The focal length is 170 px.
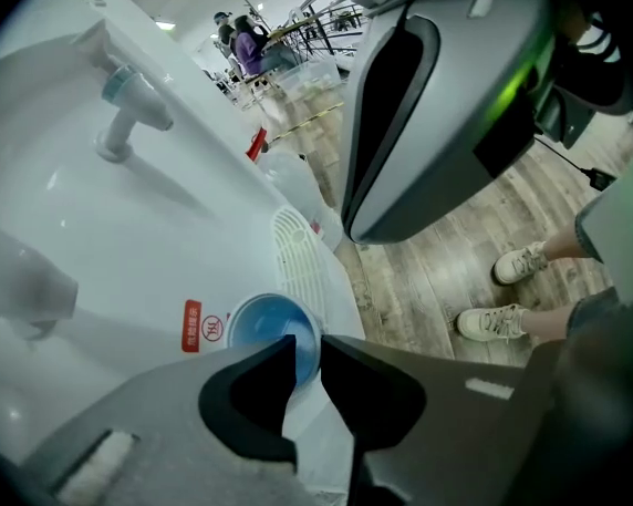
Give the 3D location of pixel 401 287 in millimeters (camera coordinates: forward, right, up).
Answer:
(559, 303, -121)

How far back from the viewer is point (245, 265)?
156mm

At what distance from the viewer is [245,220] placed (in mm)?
180

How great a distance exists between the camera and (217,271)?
0.12 m

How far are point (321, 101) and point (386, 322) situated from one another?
5.809 ft

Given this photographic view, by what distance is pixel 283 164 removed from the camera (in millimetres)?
383

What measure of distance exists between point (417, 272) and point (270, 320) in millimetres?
583

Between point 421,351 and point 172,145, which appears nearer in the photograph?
point 172,145

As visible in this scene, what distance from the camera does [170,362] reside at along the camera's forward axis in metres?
0.06

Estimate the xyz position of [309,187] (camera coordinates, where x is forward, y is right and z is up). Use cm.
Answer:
(45.1, -1.9, 18.4)

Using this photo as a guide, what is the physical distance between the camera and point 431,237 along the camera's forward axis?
564mm

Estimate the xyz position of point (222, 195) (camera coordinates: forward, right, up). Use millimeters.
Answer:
(155, -97, 61)

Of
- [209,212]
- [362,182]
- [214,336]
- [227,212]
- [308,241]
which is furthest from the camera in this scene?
[308,241]

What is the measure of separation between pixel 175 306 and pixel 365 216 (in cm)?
11.7

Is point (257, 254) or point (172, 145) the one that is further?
point (257, 254)

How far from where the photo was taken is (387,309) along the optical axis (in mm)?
554

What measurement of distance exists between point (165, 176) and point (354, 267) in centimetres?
62.7

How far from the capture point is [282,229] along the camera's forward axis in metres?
0.23

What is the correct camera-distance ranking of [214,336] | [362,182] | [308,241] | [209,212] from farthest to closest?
[308,241], [209,212], [214,336], [362,182]

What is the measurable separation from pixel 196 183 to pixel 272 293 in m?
0.12

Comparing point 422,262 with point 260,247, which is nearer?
point 260,247

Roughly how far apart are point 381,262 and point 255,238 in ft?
1.75

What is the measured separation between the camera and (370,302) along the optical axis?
23.07 inches
